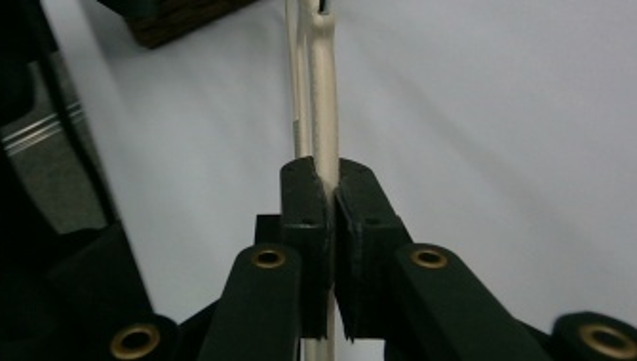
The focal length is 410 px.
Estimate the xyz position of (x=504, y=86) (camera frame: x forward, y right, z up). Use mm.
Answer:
(269, 118, 60)

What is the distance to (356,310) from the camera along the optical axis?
3.26 inches

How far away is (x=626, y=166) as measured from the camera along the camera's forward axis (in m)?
0.230

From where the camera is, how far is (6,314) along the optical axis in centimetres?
28.1

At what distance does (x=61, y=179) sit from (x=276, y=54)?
3.674 ft

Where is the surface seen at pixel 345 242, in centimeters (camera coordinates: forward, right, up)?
(8.7, 0.5, -1.3)

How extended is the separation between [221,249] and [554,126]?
0.204 meters

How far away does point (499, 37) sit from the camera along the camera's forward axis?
295 millimetres

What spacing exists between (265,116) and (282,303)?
22.3 cm

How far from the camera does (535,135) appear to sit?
0.809ft

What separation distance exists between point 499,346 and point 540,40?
290 millimetres

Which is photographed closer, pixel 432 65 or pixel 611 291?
pixel 611 291

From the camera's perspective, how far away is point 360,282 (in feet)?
0.267

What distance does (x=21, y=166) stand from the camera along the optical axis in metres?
1.194

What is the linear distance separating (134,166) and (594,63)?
0.303 meters

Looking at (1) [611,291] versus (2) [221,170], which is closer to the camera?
(1) [611,291]

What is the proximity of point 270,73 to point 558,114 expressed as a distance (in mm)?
186

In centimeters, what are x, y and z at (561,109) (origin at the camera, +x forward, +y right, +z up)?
(25.6, 14.4, 4.3)

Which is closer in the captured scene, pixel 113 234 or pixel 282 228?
pixel 282 228

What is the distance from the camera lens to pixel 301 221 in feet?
0.270

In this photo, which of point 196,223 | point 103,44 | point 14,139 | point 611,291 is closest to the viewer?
point 611,291

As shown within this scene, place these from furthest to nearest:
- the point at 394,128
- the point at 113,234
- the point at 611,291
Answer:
the point at 113,234 > the point at 394,128 > the point at 611,291

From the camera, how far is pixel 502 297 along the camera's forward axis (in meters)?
0.199
